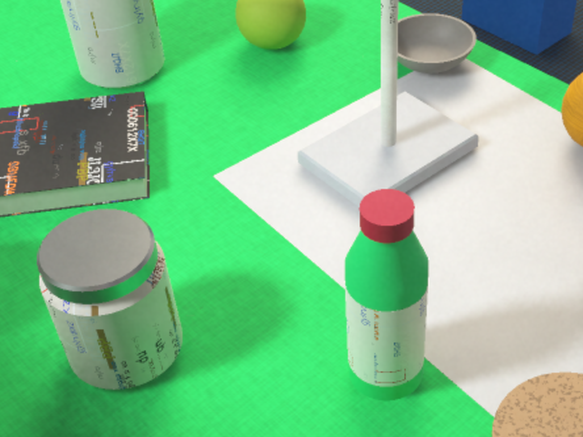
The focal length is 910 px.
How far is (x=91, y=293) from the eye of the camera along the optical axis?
530 millimetres

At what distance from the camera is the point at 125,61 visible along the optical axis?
0.824 metres

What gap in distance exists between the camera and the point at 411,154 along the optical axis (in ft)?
2.389

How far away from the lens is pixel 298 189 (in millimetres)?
728

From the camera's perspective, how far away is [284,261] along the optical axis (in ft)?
2.200

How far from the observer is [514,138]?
2.487 feet

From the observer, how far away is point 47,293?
552mm

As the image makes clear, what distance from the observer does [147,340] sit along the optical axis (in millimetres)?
569

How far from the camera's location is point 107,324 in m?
0.545
